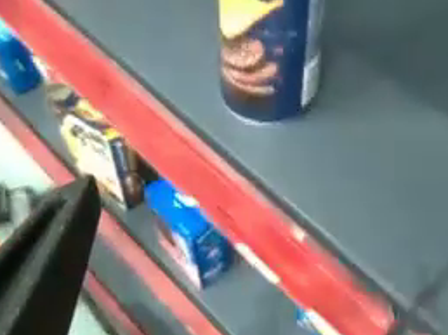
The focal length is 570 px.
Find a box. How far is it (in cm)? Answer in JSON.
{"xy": [197, 243], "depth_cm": 67.6}
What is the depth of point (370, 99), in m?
0.383
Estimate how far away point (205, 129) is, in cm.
37.0
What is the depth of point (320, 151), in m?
0.361
